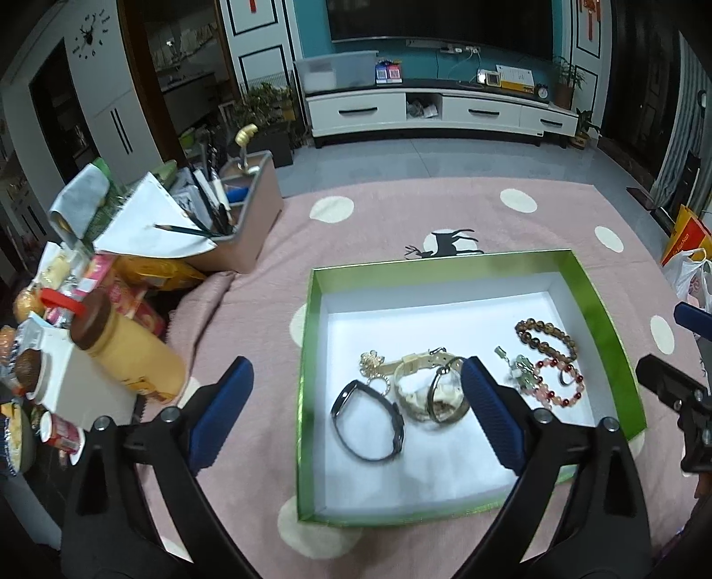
[INFO] TV cabinet position in the image: 441,112
[INFO] camera depth of the yellow bottle: 7.4 inches
